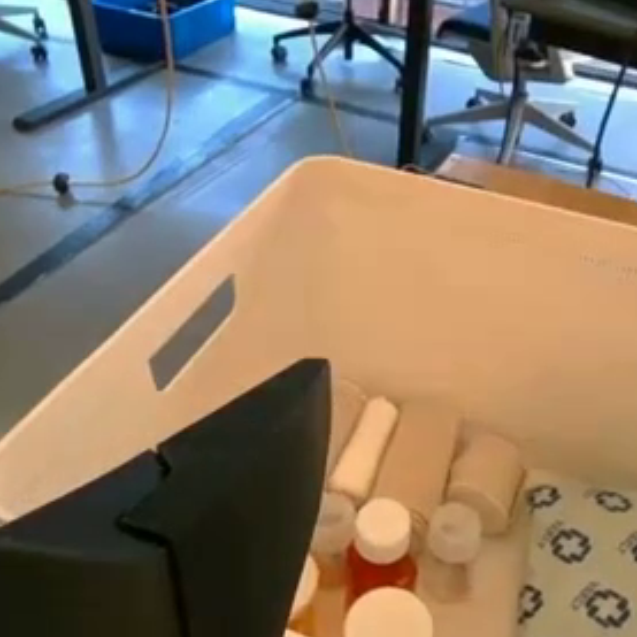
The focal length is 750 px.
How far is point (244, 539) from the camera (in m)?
0.075
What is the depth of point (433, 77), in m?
3.160
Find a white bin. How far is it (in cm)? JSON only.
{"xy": [497, 304], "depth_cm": 50.5}
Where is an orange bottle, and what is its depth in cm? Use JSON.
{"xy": [380, 564], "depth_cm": 41.2}
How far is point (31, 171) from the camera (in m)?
2.444
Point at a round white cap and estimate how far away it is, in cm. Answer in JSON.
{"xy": [451, 534], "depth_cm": 46.5}
